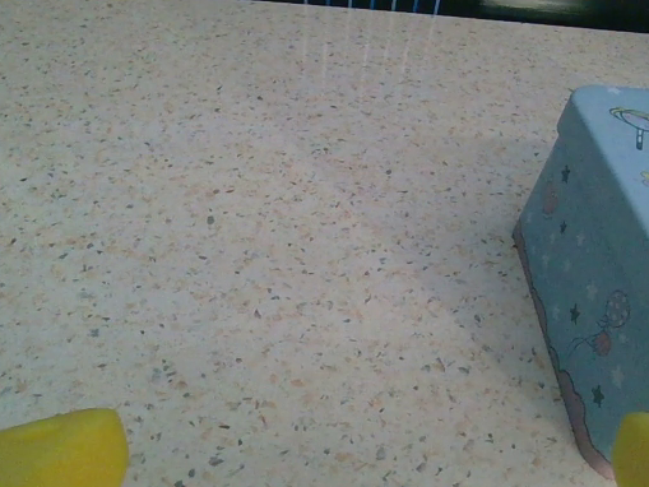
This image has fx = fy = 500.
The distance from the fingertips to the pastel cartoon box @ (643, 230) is 10.2 cm.
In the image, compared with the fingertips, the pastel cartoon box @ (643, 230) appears higher.
